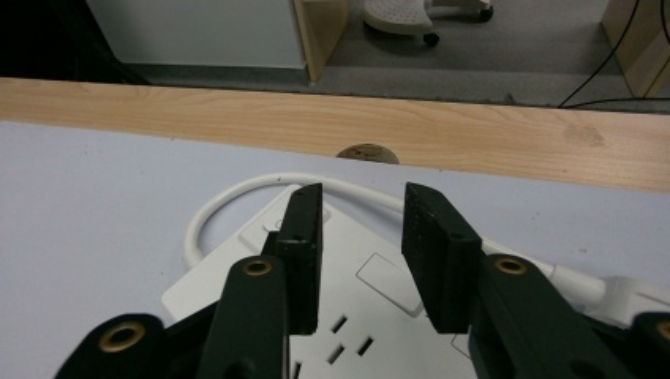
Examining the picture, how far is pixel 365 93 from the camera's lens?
1.378 metres

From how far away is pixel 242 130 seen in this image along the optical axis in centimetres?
29.9

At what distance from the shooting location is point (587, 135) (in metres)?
0.244

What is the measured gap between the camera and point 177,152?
254 millimetres

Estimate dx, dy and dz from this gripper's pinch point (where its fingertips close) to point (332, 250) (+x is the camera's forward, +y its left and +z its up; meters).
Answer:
(0.040, 0.010, -0.021)

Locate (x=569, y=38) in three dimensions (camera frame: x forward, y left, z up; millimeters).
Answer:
(1466, -1012, 648)

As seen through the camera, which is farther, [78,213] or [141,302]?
[78,213]

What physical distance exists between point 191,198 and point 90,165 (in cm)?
10.3

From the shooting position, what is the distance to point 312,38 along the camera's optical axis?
54.00 inches

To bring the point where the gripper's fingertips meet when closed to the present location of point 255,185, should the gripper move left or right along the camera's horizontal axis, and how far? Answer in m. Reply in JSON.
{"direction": "left", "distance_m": 0.059}

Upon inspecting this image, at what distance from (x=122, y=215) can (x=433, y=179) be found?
197 millimetres

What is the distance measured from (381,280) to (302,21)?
132.5 cm

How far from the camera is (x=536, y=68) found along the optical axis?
4.432 feet

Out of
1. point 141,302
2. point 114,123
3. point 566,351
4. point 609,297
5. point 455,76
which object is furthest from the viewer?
point 455,76

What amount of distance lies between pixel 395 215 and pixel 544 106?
1277 millimetres

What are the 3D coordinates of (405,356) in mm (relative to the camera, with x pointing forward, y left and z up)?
(120, -25, -59)

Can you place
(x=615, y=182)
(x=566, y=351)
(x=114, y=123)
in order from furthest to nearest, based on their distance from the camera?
(x=114, y=123)
(x=615, y=182)
(x=566, y=351)

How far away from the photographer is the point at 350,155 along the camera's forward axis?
0.261m

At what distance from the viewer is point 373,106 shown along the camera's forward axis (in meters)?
0.297

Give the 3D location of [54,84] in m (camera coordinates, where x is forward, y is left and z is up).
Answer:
(0.403, 0.331, 0.124)

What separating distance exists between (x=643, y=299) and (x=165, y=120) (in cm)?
35.3

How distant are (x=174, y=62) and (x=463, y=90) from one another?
1.249m

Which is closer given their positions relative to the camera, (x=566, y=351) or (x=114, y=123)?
(x=566, y=351)

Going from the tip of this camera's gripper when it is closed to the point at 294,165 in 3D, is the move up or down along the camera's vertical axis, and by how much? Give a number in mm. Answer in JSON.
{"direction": "up", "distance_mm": 23}

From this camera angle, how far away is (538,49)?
1434mm

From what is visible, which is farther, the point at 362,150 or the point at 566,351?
the point at 362,150

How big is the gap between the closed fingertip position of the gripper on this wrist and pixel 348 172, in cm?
10.8
